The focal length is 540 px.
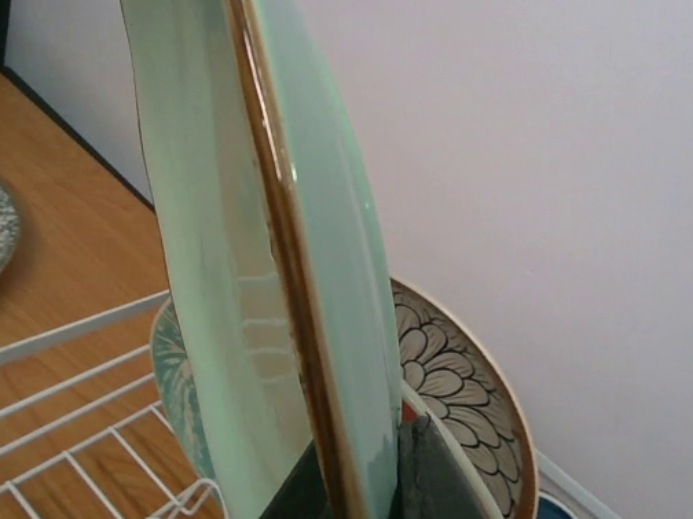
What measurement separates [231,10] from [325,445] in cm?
5.5

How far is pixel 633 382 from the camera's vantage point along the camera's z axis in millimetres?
357

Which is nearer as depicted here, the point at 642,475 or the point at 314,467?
the point at 314,467

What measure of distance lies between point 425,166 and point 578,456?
24.5 centimetres

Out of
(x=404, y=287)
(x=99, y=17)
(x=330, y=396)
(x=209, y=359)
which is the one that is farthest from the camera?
(x=99, y=17)

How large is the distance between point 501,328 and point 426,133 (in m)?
0.156

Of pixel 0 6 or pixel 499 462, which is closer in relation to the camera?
pixel 499 462

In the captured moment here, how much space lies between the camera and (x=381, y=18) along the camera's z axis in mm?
393

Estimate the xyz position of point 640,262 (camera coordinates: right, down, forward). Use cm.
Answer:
(18.9, 0.2, 33.6)

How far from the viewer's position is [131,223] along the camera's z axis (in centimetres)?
53.3

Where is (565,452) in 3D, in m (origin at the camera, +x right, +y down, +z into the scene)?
(0.165, 0.146, 0.396)

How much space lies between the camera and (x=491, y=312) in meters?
0.402

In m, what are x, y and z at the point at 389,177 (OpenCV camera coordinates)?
(0.034, -0.064, 0.422)

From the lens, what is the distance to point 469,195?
389 millimetres

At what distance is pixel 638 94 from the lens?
313 millimetres

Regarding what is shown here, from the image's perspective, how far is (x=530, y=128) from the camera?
354 millimetres

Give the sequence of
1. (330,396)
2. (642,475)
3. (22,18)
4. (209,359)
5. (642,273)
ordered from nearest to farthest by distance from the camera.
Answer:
(330,396), (209,359), (642,273), (642,475), (22,18)

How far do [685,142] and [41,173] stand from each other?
0.544 metres

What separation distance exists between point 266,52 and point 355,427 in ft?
0.158

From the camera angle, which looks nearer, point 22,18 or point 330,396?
point 330,396

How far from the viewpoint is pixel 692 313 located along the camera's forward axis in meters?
0.327

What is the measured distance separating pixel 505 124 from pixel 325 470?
337 millimetres

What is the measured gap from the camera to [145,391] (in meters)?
0.395
